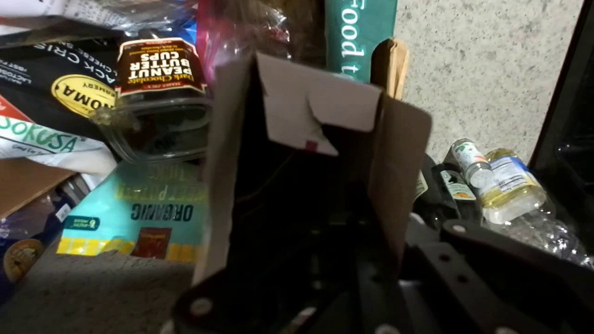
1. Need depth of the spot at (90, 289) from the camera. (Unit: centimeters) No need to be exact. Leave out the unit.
63
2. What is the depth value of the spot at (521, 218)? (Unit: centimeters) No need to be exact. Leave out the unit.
65
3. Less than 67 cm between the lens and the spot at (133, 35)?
Yes.
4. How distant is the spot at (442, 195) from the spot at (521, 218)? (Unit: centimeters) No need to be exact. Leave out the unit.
19
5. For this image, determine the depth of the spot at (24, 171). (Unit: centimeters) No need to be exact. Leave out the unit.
51
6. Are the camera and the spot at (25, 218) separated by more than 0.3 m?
Yes.
